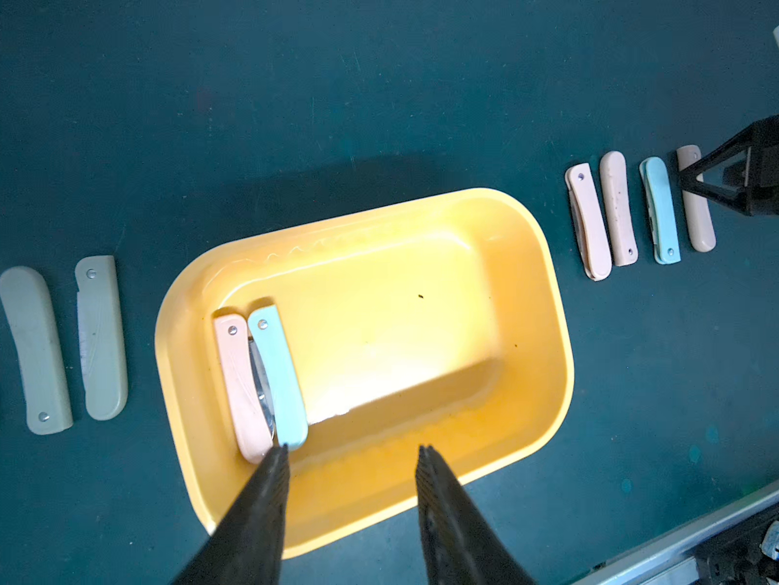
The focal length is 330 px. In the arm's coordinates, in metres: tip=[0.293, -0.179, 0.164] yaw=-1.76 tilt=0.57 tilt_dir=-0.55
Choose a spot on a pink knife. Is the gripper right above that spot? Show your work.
Pink knife: at (241, 385)
Spot straight below the gripper: (312, 371)
Gap right in the picture ≈ -0.049 m
Gap up in the picture ≈ -0.005 m
Picture right, in the arm's axes = (cos(yaw), sin(yaw)) = (cos(-1.76), sin(-1.76)) = (-0.188, -0.982)
Picture up, in the arm's axes = (-sin(yaw), cos(yaw)) = (0.982, -0.188)
Move = gap right × picture right + gap up × picture up = -0.049 × (-0.188, -0.982) + (-0.005) × (0.982, -0.188) = (0.004, 0.049) m
Target = tip + move = (0.293, -0.179) + (0.004, 0.049) = (0.297, -0.130) m
Length of the move = √(0.004² + 0.049²) = 0.049 m
Lined up (within 0.02 m)? 0.049 ≥ 0.02, so no
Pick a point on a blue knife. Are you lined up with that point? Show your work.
Blue knife: at (278, 379)
Spot straight below the gripper: (312, 371)
Gap right in the picture ≈ -0.025 m
Gap up in the picture ≈ -0.003 m
Picture right, in the arm's axes = (cos(yaw), sin(yaw)) = (cos(-1.76), sin(-1.76)) = (-0.188, -0.982)
Picture up, in the arm's axes = (-sin(yaw), cos(yaw)) = (0.982, -0.188)
Move = gap right × picture right + gap up × picture up = -0.025 × (-0.188, -0.982) + (-0.003) × (0.982, -0.188) = (0.002, 0.025) m
Target = tip + move = (0.293, -0.179) + (0.002, 0.025) = (0.295, -0.154) m
Length of the move = √(0.002² + 0.025²) = 0.025 m
Lined up (within 0.02 m)? 0.025 ≥ 0.02, so no
